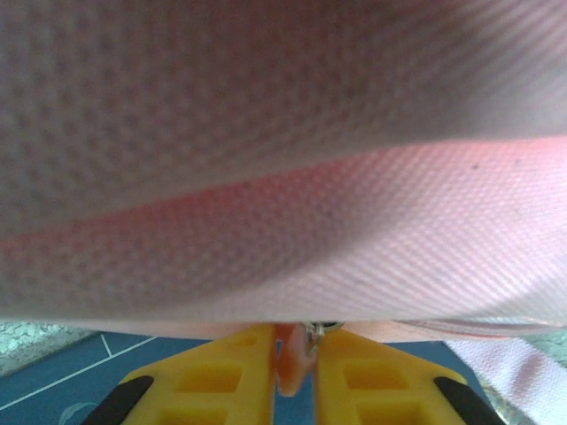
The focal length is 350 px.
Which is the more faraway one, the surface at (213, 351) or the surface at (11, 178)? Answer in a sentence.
The surface at (213, 351) is deeper.
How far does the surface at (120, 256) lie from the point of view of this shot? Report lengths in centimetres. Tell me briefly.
Looks like 5.2 cm.
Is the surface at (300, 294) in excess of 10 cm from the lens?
No
